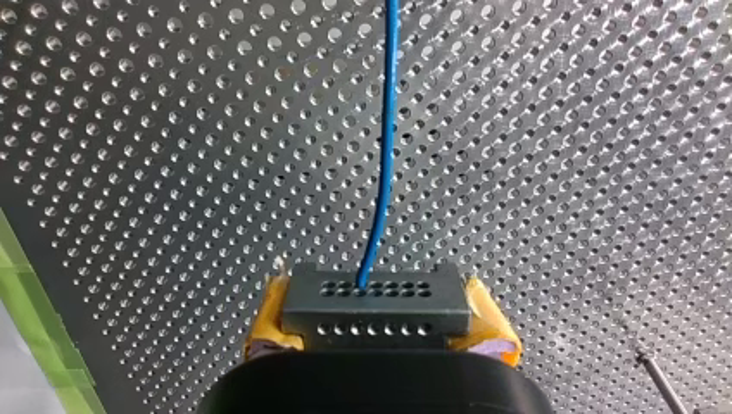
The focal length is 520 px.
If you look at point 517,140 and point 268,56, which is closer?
point 268,56

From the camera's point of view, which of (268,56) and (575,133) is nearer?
(268,56)

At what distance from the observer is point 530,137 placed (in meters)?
0.388

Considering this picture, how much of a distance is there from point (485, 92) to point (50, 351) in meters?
0.453

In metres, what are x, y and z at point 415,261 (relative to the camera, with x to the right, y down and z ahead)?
(0.041, 0.034, 0.449)

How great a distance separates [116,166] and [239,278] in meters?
0.133

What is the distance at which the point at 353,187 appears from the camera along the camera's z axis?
0.405 meters

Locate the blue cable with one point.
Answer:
[385, 130]

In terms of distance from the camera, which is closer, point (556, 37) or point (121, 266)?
point (556, 37)

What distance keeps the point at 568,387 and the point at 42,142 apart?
0.533 m

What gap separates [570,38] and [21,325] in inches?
20.14

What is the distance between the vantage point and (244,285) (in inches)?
17.92

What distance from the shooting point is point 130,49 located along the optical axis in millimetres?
340

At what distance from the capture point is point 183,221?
1.363ft

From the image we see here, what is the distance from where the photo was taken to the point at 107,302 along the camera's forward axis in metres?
0.459

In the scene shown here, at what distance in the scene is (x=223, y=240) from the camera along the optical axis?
42.8 cm

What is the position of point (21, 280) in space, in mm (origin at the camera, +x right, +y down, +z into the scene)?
(-293, 50, 441)

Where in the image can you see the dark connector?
(377,297)

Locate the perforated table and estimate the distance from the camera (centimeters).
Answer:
[171,130], 37.3 centimeters

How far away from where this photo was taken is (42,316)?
0.465 m
